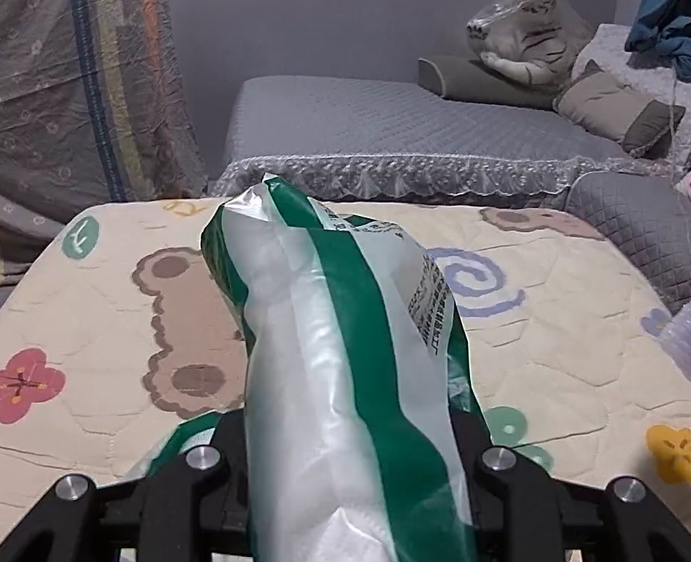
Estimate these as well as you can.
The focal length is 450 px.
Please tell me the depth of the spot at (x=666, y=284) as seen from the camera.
about 31.8 inches
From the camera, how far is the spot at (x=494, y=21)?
about 59.1 inches
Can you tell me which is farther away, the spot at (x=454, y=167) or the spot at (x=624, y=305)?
the spot at (x=454, y=167)
